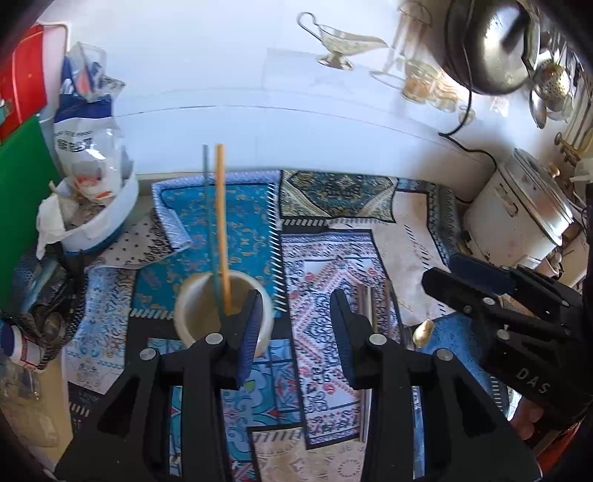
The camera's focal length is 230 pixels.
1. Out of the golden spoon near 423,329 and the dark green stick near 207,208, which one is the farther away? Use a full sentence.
As for the golden spoon near 423,329 and the dark green stick near 207,208, the farther away is the dark green stick.
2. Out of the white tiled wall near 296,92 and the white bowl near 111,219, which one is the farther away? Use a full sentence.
As for the white tiled wall near 296,92 and the white bowl near 111,219, the farther away is the white tiled wall.
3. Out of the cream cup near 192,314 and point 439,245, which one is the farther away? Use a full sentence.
As for the cream cup near 192,314 and point 439,245, the farther away is point 439,245.
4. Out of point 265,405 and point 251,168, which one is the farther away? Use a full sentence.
As for point 265,405 and point 251,168, the farther away is point 251,168.
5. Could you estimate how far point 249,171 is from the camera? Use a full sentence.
From where the picture was taken, point 249,171 is about 372 mm away.
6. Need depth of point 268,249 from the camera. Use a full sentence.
The estimated depth of point 268,249 from the camera is 354 mm.
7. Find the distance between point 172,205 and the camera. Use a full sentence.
The z-distance from the camera to point 172,205 is 368 mm.
